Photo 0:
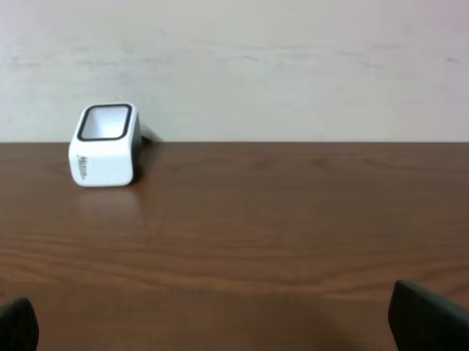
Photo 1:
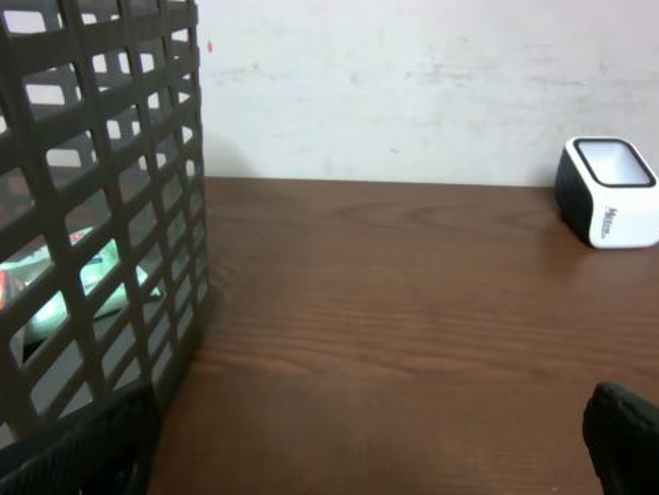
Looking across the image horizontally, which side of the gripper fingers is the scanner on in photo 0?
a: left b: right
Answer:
a
